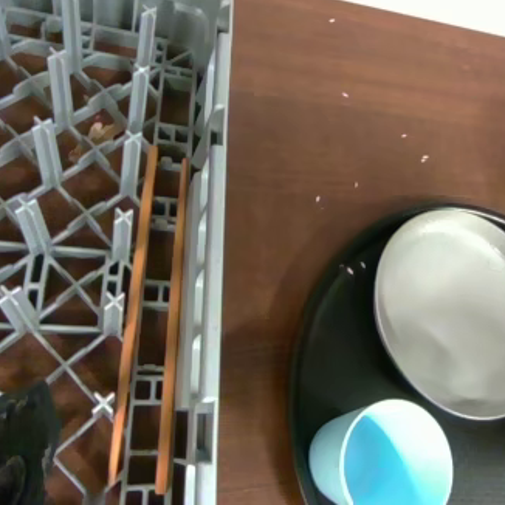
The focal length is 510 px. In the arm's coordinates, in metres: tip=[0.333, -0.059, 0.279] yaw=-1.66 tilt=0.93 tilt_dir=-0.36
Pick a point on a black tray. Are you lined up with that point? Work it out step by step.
Black tray: at (346, 375)
Where the gripper would land, going straight down: (165, 439)
Gap right in the image ≈ 0.137 m
Gap up in the image ≈ 0.049 m
Image right, in the arm's axes = (cos(yaw), sin(yaw)) = (cos(-1.66), sin(-1.66)) = (-0.089, -0.996)
Image up, in the arm's axes = (-sin(yaw), cos(yaw)) = (0.996, -0.089)
Move = gap right × image right + gap up × image up = 0.137 × (-0.089, -0.996) + 0.049 × (0.996, -0.089) = (0.037, -0.141) m
Goal = tip + move = (0.333, -0.059) + (0.037, -0.141) = (0.370, -0.200) m
Length of the move = √(0.037² + (-0.141)²) = 0.146 m
Lined up (within 0.02 m)? 0.146 ≥ 0.02, so no
